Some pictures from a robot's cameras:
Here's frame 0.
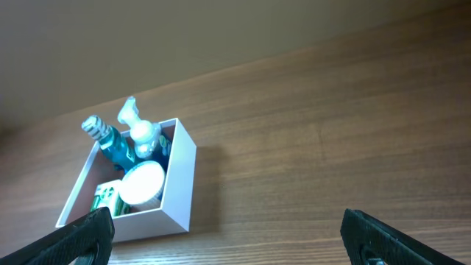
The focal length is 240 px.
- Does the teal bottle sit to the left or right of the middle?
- left
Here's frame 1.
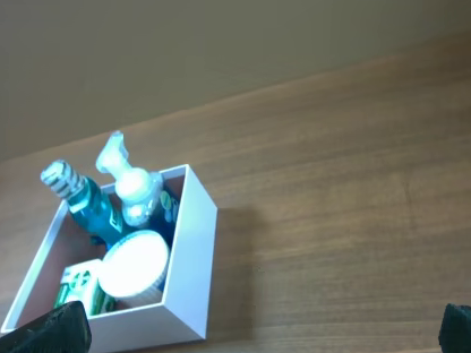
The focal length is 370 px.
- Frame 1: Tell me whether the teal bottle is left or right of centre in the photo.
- left
